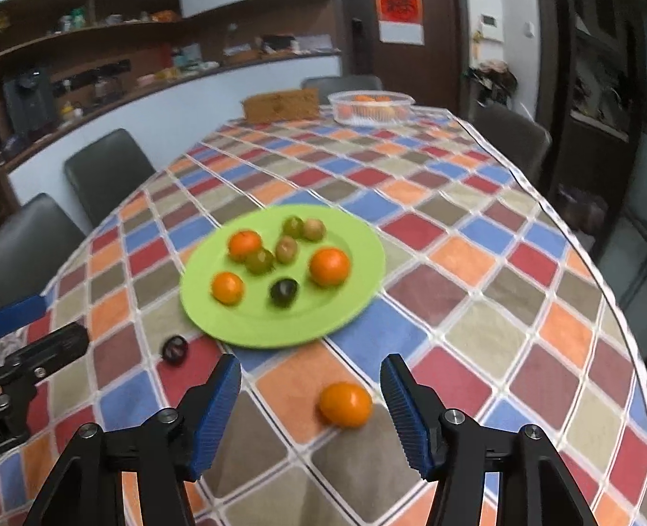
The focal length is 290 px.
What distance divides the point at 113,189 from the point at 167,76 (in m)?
1.289

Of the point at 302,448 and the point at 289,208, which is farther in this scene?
the point at 289,208

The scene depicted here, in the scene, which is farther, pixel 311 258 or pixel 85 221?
pixel 85 221

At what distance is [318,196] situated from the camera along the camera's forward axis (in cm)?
44.7

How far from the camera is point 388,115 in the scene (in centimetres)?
75.4

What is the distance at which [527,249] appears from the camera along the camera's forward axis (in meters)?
0.321

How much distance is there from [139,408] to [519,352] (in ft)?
1.141

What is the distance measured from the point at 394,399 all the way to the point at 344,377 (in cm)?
12.8

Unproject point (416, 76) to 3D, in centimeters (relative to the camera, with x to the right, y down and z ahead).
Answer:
(75.5, -150.1, 190.7)

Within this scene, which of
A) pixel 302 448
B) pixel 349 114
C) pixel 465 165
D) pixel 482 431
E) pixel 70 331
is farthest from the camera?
pixel 349 114

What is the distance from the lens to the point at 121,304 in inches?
11.81

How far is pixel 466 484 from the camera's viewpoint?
4.7cm

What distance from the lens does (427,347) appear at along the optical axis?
232 mm

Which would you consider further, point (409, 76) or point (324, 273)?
point (409, 76)

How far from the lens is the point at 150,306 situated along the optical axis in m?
0.293

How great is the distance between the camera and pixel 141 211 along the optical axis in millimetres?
498

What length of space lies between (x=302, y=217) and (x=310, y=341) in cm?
17.8

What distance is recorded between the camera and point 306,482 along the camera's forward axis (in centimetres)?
15.5

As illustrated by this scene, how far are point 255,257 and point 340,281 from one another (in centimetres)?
9.5

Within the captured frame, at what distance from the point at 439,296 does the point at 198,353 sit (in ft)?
0.785

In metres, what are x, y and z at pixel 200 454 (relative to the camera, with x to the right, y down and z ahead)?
(-0.033, 0.052, 0.062)

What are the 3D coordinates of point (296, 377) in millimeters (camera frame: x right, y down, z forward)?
(-21, 92, 221)

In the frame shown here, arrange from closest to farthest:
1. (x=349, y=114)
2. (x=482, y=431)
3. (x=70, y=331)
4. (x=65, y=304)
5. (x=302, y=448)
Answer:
1. (x=482, y=431)
2. (x=70, y=331)
3. (x=302, y=448)
4. (x=65, y=304)
5. (x=349, y=114)
